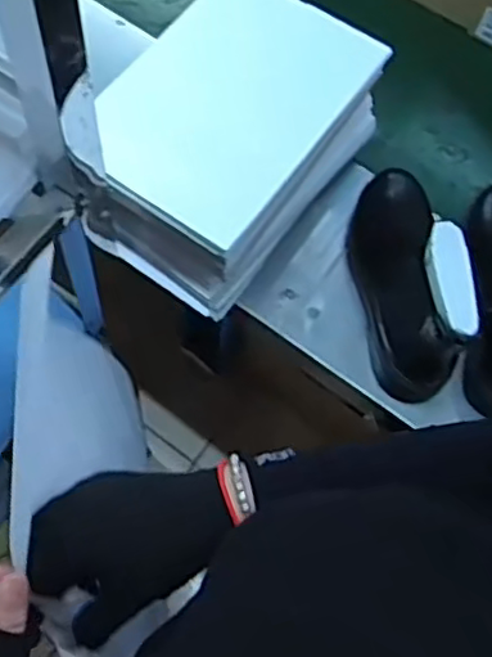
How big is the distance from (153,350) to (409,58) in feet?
2.491

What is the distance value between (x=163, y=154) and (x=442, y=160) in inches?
13.50

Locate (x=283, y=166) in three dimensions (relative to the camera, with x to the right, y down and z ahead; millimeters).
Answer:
(41, -183, 862)

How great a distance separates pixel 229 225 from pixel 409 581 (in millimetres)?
507

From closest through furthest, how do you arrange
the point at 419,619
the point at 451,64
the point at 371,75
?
the point at 419,619, the point at 371,75, the point at 451,64

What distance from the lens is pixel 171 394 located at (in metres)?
1.597

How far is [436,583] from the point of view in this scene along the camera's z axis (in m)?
0.472

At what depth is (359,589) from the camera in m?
0.498

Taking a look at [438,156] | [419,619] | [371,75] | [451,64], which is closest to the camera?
[419,619]

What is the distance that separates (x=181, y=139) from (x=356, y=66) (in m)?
0.212

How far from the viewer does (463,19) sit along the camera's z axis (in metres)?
1.020

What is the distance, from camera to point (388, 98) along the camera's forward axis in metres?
1.130

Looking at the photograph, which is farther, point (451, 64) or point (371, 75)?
point (451, 64)

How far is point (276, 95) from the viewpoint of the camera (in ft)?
2.758

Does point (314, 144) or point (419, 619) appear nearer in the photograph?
point (419, 619)

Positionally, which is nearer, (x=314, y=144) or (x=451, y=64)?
(x=314, y=144)

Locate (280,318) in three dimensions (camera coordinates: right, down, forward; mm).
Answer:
(36, -12, 820)

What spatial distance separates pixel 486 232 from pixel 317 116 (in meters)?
0.215

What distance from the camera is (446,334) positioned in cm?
67.7

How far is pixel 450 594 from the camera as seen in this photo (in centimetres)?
47.0

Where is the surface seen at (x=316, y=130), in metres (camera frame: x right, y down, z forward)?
(0.077, -0.217, 0.838)

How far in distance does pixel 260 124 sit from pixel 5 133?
0.331 meters

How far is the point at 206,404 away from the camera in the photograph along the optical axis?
1582mm
